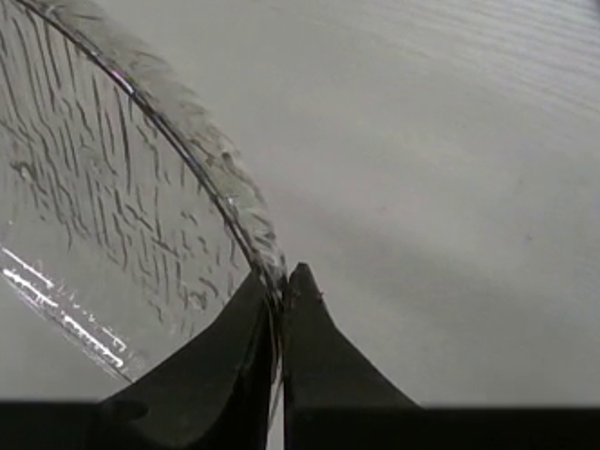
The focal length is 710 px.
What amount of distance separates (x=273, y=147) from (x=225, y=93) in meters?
0.04

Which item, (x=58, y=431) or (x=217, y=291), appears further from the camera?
(x=217, y=291)

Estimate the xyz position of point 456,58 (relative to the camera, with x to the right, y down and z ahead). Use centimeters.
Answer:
(8.0, -8.6, 36.0)

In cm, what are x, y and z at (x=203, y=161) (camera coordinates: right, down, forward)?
(-2.3, -1.5, 16.8)

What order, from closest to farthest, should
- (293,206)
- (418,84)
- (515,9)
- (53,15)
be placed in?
(53,15)
(515,9)
(418,84)
(293,206)

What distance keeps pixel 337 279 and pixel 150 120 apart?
24.2 centimetres

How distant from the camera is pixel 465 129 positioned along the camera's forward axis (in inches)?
14.22

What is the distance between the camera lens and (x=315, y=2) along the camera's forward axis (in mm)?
389

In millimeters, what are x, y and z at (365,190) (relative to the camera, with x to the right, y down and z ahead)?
(36, -19, 385)

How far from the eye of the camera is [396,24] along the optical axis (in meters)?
0.37

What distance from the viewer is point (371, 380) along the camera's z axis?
8.8 cm

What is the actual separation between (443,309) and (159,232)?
226 mm

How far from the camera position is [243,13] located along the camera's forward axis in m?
0.41

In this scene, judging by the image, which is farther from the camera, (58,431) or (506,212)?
(506,212)

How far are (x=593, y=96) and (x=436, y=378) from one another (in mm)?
164

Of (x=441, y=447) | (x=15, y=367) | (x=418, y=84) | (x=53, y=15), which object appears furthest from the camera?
(x=15, y=367)

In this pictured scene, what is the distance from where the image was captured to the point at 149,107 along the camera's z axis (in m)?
0.17

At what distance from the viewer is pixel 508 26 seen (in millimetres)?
349

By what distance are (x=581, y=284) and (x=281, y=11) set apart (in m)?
0.22

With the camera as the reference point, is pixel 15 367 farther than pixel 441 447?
Yes

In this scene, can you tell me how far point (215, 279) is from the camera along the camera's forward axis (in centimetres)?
17.8

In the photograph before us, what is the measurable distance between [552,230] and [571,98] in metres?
0.07

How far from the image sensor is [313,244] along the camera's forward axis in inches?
15.74
